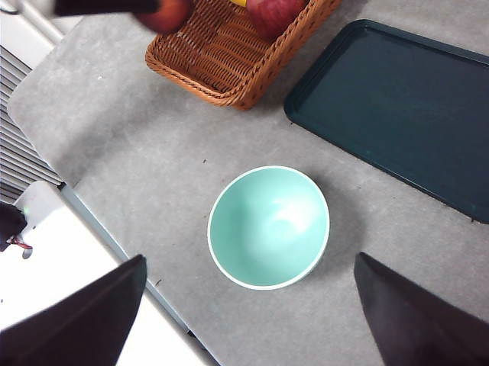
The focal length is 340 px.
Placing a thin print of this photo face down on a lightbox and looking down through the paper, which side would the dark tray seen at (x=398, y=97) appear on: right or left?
Left.
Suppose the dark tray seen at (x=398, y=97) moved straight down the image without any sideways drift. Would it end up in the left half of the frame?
No.
